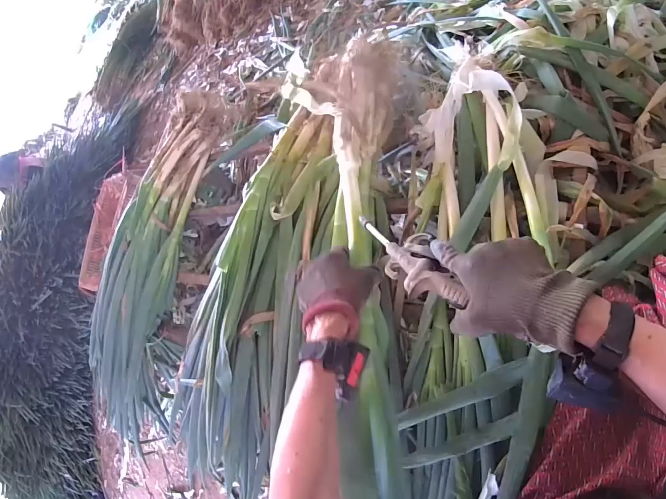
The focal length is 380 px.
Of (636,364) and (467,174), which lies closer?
(636,364)

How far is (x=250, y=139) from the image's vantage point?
35.28 inches

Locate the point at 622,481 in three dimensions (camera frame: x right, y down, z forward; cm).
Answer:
(29.5, 23.3, 25.1)

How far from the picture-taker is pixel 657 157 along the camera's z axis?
462 mm

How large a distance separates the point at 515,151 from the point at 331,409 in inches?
17.96

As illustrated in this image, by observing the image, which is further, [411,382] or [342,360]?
[411,382]

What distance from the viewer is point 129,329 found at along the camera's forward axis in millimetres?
945

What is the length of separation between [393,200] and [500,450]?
43.3cm

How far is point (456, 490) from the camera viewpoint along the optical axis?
0.430 m

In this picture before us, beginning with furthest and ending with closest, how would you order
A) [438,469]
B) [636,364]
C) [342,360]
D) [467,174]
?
[467,174] → [438,469] → [342,360] → [636,364]

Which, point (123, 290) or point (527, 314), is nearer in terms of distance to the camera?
point (527, 314)

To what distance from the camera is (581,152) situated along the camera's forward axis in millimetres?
499

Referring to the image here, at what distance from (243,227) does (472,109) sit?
1.491 feet

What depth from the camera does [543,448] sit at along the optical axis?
0.342 metres

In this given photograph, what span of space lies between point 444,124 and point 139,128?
2276mm

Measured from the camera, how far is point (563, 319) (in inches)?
9.79

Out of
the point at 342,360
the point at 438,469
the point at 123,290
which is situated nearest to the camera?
the point at 342,360

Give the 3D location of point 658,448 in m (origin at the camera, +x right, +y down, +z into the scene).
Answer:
(0.332, 0.197, 0.242)

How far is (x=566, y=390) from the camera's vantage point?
0.253 m

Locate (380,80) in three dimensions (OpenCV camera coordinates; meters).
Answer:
(0.083, -0.332, 0.686)

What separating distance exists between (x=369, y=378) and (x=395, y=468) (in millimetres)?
134

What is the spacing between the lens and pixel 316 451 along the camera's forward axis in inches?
12.27

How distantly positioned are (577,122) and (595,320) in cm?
41.9
